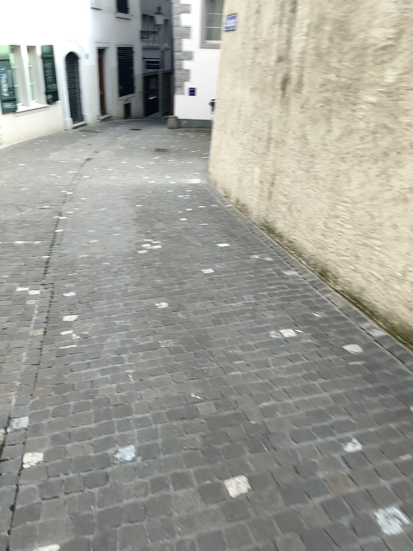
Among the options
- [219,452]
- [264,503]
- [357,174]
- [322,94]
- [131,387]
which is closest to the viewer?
[264,503]

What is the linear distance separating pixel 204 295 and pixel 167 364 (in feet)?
3.64

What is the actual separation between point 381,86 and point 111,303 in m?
2.55

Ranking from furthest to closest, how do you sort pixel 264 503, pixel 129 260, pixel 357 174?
pixel 129 260 > pixel 357 174 > pixel 264 503

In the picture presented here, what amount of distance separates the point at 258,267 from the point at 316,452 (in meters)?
2.55

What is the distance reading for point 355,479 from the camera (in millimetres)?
1878

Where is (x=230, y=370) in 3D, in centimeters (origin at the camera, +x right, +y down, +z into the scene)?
(15, 60, 271)

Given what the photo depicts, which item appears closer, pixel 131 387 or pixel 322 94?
pixel 131 387

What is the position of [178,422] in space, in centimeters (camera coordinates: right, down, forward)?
(-13, 76, 226)

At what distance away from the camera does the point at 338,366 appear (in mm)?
2730

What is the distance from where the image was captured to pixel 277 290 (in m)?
3.88

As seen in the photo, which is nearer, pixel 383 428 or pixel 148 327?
pixel 383 428

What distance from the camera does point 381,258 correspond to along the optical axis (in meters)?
3.13

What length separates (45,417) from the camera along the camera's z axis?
2324mm

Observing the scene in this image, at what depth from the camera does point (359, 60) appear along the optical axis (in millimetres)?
3379

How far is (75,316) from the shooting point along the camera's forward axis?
3490mm

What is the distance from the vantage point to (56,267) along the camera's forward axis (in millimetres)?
4543

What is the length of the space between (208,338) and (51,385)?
41.4 inches

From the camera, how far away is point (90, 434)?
2188 mm

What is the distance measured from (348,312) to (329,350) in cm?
66

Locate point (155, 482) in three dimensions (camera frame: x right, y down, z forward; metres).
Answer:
(-0.21, 0.88, 1.90)

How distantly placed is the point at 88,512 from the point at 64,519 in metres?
0.09

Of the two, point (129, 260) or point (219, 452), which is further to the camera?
point (129, 260)
